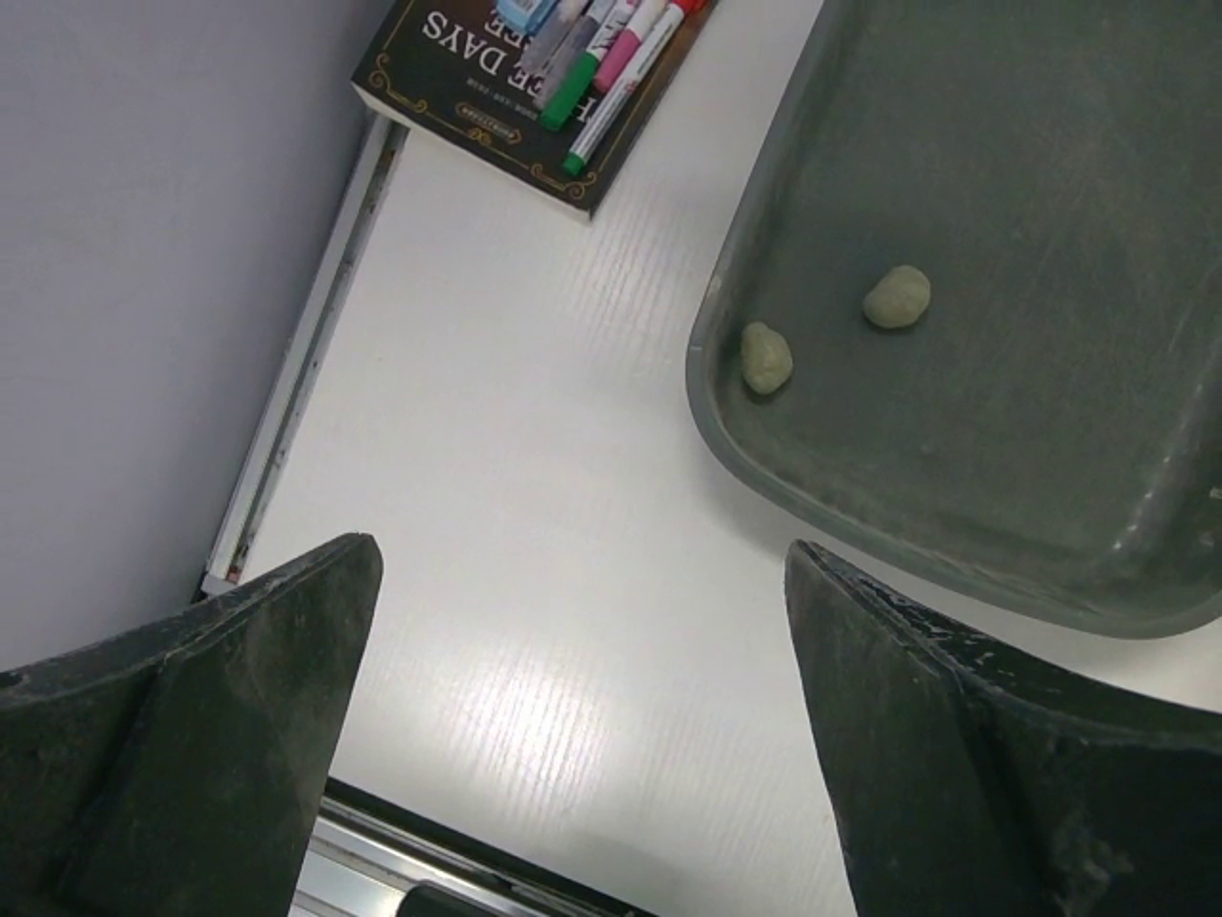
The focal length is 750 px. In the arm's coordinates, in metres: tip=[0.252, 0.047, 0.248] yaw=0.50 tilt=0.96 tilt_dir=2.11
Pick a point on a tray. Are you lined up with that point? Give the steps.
Tray: at (1016, 449)
Spot straight below the gripper: (650, 541)
Gap right in the image ≈ 0.183 m
Gap up in the image ≈ 0.045 m
Image right, in the arm's axes = (cos(yaw), sin(yaw)) = (cos(0.50), sin(0.50)) = (0.878, 0.479)
Image up, in the arm's axes = (-sin(yaw), cos(yaw)) = (-0.479, 0.878)
Move = gap right * image right + gap up * image up = 0.183 * (0.878, 0.479) + 0.045 * (-0.479, 0.878) = (0.139, 0.127) m
New position = tip + move = (0.252, 0.047) + (0.139, 0.127) = (0.391, 0.174) m
Distance to move = sqrt(0.139^2 + 0.127^2) = 0.188 m
Lined up (within 0.02 m)? 0.188 >= 0.02, so no
